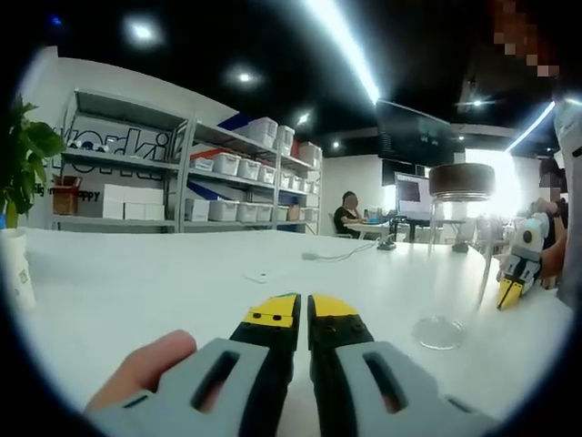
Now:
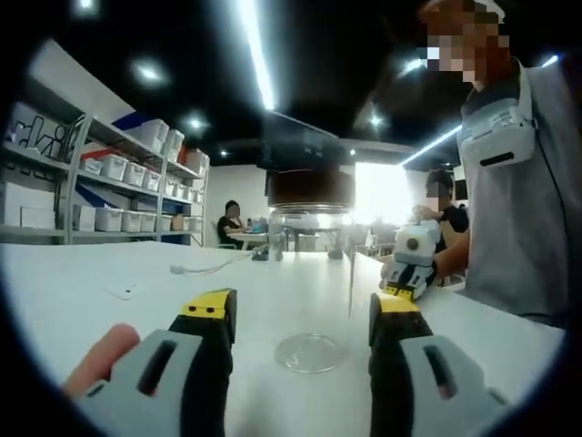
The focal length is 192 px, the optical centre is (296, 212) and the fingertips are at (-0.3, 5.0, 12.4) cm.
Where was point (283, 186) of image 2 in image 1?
[441, 174]
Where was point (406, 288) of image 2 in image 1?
[519, 281]
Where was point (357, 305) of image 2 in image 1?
[488, 292]
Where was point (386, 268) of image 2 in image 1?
[504, 260]
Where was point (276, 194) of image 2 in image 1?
[435, 183]
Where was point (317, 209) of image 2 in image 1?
[468, 198]
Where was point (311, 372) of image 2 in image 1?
[440, 348]
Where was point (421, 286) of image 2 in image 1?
[530, 281]
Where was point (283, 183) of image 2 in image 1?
[442, 172]
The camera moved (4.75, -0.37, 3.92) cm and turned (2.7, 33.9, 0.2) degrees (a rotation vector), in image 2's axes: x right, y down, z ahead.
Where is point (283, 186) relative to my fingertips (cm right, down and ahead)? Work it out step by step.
In image 1: (441, 174)
Lens distortion: too large to triangulate
Estimated depth: about 14.9 cm
Right of the camera = (x - centre x) * depth / focal length = (283 - 296) * 14.9 / 192 = -1.0 cm
Down from the camera = (y - centre y) * depth / focal length = (186 - 212) * 14.9 / 192 = -2.0 cm
Offset = (right, down, depth) - fingertips = (-1.0, -2.0, 14.9) - (-0.3, 5.0, 12.4) = (-0.7, -7.0, 2.5) cm
Would the fingertips close on that exact spot? no
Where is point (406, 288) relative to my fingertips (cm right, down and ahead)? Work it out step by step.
In image 1: (519, 281)
Lens distortion: too large to triangulate
Estimated depth: about 25.9 cm
Right of the camera: about 18.0 cm
Down from the camera: about 12.3 cm
Offset = (right, down, depth) - fingertips = (18.0, 12.3, 25.9) - (-0.3, 5.0, 12.4) = (18.3, 7.3, 13.5) cm
Would the fingertips close on that exact spot? no
